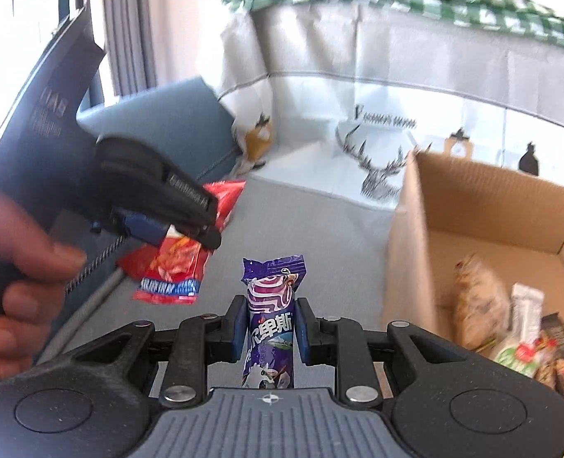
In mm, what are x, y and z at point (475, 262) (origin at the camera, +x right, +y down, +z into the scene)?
(195, 32, 265)

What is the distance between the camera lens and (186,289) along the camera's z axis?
0.231 metres

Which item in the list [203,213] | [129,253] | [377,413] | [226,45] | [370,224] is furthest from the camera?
[226,45]

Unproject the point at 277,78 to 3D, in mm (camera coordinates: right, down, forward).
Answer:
(-7, -303, 571)

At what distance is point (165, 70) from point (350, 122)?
0.698 meters

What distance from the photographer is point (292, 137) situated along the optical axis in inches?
24.19

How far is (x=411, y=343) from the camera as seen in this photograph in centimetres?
7.7

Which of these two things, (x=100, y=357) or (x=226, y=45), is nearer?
(x=100, y=357)

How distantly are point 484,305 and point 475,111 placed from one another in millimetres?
441

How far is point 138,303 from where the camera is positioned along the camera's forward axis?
0.308m

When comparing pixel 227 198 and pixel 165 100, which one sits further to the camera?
pixel 165 100

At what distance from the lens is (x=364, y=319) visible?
29.6cm

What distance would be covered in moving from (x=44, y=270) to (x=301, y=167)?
0.487 metres

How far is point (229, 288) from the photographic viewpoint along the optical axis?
0.330 metres

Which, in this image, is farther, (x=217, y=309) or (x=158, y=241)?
(x=217, y=309)

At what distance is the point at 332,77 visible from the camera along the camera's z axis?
0.549 metres

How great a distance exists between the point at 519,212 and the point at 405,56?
14.65 inches

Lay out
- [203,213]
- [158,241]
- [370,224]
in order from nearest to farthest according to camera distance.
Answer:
[203,213]
[158,241]
[370,224]

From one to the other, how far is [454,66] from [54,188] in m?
0.644

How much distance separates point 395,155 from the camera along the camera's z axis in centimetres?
57.4

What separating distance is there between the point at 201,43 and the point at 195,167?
0.592 m

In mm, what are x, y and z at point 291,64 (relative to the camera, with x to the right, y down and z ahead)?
(21, -328, 555)

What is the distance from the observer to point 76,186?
123mm
